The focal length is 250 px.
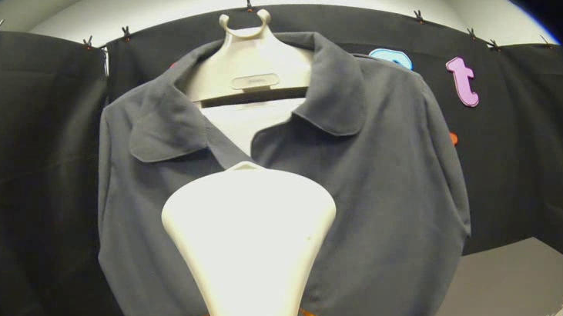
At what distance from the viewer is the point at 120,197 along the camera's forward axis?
9.58 inches

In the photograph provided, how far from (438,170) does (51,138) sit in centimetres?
100.1

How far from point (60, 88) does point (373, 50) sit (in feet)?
3.871

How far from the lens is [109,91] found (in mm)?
869

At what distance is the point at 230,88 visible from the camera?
0.906ft

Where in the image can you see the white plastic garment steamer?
(248, 234)

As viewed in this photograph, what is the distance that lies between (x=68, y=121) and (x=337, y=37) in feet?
3.450

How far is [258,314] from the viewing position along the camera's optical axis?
0.095 m

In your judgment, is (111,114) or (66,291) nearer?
(111,114)

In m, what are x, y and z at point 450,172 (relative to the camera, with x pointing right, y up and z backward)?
(0.199, -0.006, -0.248)

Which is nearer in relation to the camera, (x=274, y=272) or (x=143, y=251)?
(x=274, y=272)

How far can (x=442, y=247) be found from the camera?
0.241 metres

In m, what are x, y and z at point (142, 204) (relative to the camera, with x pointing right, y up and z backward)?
(-0.149, -0.052, -0.238)

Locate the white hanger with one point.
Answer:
(248, 64)

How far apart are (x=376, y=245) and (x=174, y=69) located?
1.069ft

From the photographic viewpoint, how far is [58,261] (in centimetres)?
47.5

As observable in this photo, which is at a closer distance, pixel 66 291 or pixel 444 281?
pixel 444 281

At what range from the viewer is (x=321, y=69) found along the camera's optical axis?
251 mm

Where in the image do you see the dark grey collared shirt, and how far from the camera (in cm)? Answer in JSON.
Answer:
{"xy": [387, 203], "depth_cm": 25.1}

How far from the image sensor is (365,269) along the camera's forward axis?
9.56 inches
